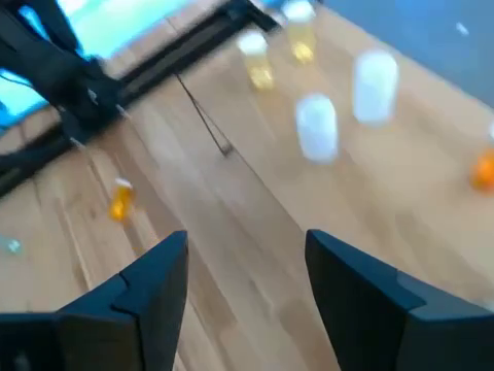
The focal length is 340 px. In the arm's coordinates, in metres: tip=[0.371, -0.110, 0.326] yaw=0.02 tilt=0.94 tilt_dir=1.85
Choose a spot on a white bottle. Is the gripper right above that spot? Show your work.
White bottle: pixel (315, 109)
Where the gripper would land: (325, 342)
Error right in the picture ≈ 0.030 m (measured in the arm's xy plane; from this camera angle, the point appears left of the landing spot)
Error up in the picture ≈ 0.153 m
Picture right, in the arm's axes = (cos(yaw), sin(yaw)) = (cos(0.02), sin(0.02)) = (1.000, 0.020)
Picture up, in the arm's axes = (-sin(yaw), cos(yaw)) = (-0.020, 1.000)
Move = error right × picture right + error up × picture up = 0.030 × (1.000, 0.020) + 0.153 × (-0.020, 1.000) = (0.027, 0.154) m
Goal = tip + move = (0.371, -0.110) + (0.027, 0.154) = (0.398, 0.044) m
Distance to move = √(0.027² + 0.154²) = 0.156 m
Lined up (within 0.02 m)? 0.156 ≥ 0.02, so no
